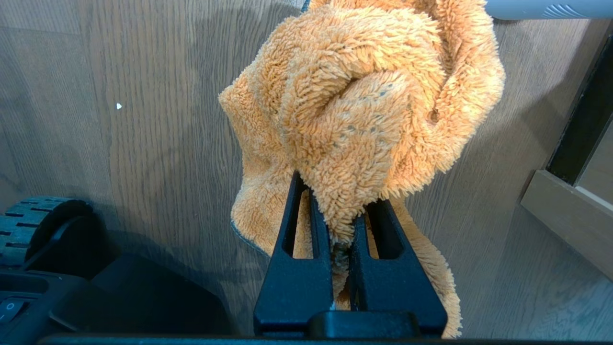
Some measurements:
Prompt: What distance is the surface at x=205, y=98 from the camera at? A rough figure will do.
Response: 39 cm

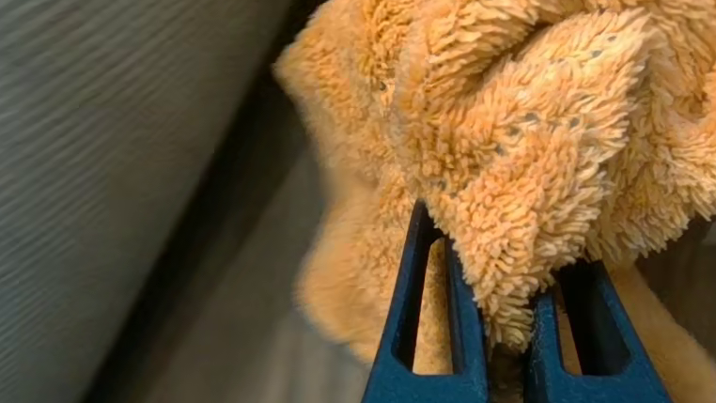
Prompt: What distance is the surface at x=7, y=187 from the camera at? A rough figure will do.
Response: 17 cm

